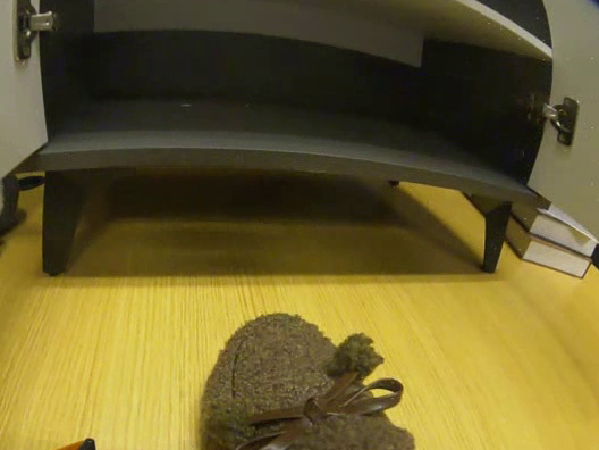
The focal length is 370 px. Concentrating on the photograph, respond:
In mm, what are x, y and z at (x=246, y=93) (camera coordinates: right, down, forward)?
(-56, -193, 439)

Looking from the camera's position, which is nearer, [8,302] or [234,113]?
[8,302]

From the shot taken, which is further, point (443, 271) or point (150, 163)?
point (443, 271)

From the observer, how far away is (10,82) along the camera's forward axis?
14.7 centimetres

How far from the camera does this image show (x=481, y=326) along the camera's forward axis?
0.337 meters

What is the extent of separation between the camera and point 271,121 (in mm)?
345

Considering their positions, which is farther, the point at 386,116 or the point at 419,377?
the point at 386,116

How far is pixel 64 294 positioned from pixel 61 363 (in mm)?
84

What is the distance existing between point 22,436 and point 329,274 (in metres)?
0.299

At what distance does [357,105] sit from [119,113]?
31.4cm

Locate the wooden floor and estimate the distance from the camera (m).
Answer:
(100, 332), 0.228 m

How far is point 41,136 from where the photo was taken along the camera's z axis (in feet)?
0.668

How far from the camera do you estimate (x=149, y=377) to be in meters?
0.202

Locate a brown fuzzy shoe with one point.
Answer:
(300,405)

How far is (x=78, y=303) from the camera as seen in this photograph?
25.0 cm

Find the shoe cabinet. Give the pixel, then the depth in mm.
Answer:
(259,143), 264 mm

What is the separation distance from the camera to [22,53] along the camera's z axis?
15.1 centimetres

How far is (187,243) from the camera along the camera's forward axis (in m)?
0.347

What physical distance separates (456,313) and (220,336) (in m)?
0.245

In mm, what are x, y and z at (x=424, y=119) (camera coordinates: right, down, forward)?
(187, -173, 481)
